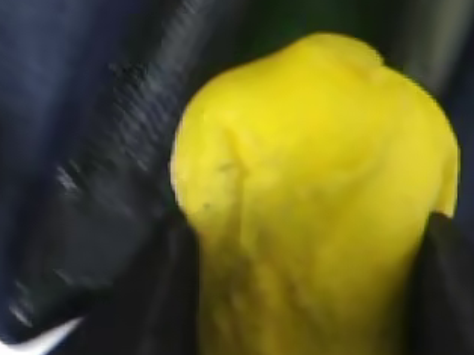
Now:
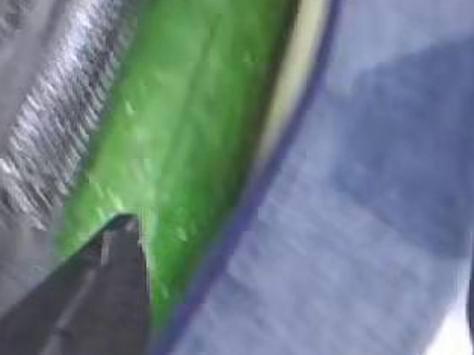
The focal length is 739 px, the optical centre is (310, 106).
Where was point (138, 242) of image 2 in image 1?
on the gripper
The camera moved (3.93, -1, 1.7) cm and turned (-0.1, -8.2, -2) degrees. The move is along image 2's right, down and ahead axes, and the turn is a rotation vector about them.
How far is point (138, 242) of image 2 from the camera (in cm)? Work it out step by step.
Match in image 1: it moves with the camera, so can't triangulate
Estimated depth ≈ 11.2 cm
